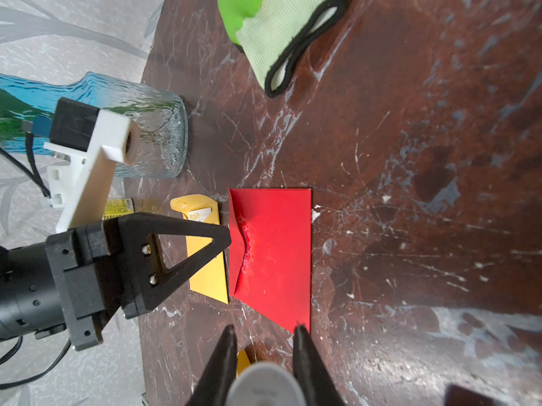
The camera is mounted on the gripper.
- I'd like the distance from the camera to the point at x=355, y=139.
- Roughly 5.6 inches.
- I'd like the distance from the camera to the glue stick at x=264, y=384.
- Roughly 2.5 inches.
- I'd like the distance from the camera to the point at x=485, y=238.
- Roughly 4.0 inches.
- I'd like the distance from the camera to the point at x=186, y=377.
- Roughly 14.8 inches.
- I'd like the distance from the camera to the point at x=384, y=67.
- Roughly 5.1 inches.
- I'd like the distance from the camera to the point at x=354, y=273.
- Roughly 5.8 inches.
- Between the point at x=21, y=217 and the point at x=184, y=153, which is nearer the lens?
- The point at x=184, y=153.
